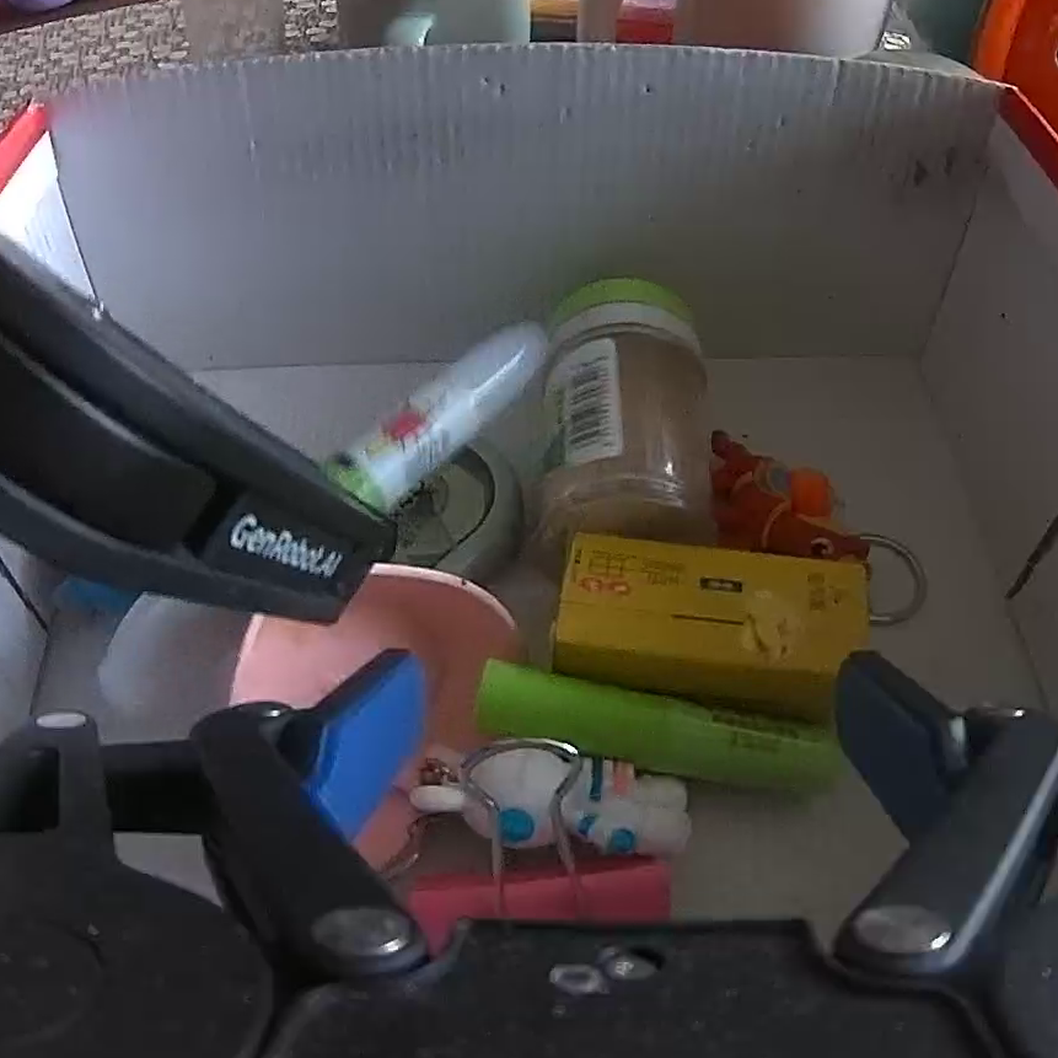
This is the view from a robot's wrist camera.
**Would someone who claims the orange keychain lies right of the image centre be mistaken? Return JSON.**
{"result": "no"}

**Compared with the orange keychain, does the green lid have more room between it and the photo's top edge? Return JSON.**
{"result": "no"}

